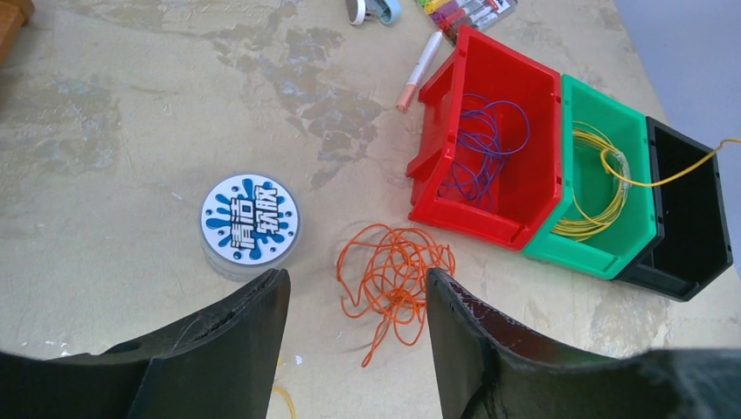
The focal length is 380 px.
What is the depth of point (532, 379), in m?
0.051
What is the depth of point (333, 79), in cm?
36.7
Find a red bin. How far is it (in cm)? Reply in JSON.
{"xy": [487, 70], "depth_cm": 37.7}
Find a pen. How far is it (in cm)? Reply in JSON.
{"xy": [433, 44], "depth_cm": 41.6}
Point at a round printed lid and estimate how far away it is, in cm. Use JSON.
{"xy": [251, 220], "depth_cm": 23.5}
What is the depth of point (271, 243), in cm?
23.6
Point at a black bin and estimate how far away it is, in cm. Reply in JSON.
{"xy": [690, 257], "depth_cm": 43.2}
